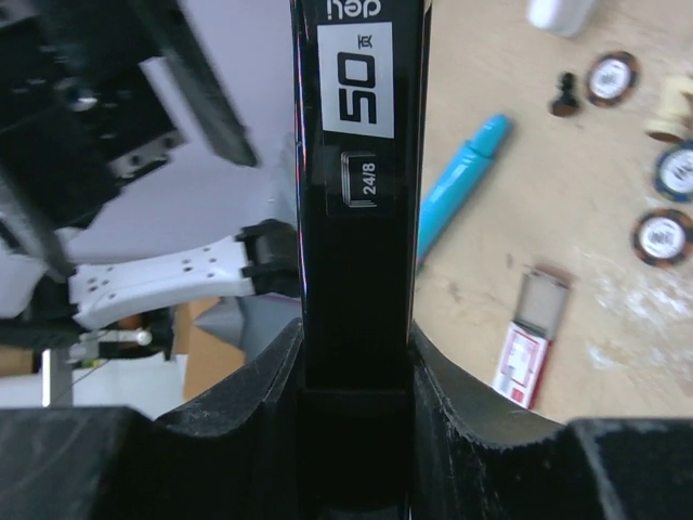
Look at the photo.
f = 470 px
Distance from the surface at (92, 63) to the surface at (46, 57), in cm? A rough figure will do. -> 2 centimeters
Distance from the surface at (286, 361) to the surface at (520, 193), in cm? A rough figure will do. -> 36 centimeters
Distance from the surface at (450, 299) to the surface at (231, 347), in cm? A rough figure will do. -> 60 centimeters
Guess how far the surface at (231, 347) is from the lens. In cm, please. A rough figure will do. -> 96 centimeters
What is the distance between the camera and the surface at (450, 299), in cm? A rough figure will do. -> 49 centimeters
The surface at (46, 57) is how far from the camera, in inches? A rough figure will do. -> 9 inches
